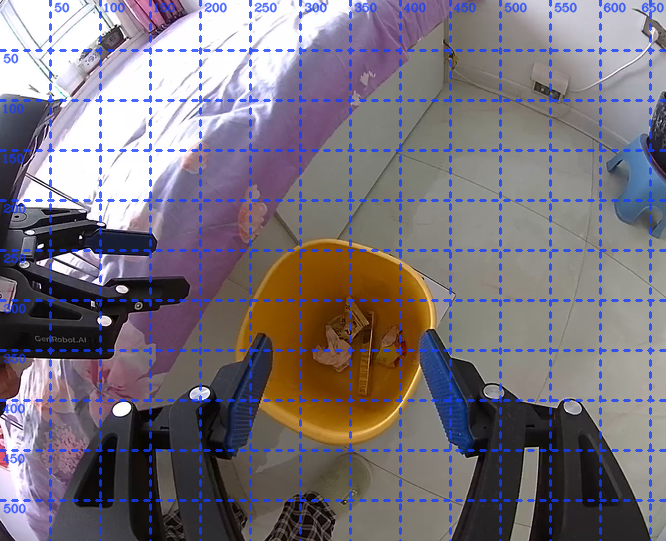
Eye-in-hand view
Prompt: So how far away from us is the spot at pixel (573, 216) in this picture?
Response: 24.3 inches

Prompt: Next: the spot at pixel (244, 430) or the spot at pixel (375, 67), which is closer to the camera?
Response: the spot at pixel (244, 430)

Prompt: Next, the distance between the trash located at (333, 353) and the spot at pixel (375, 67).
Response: 20.7 inches

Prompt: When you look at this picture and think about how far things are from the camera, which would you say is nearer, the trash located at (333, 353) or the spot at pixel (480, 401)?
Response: the spot at pixel (480, 401)

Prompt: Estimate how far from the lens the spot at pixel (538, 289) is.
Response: 23.1 inches

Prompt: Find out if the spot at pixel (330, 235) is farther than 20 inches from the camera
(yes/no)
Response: yes

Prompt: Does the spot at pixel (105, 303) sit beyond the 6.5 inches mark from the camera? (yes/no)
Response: no

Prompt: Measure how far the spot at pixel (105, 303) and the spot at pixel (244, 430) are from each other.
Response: 3.7 inches

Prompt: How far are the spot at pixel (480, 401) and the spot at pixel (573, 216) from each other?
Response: 34.7 inches

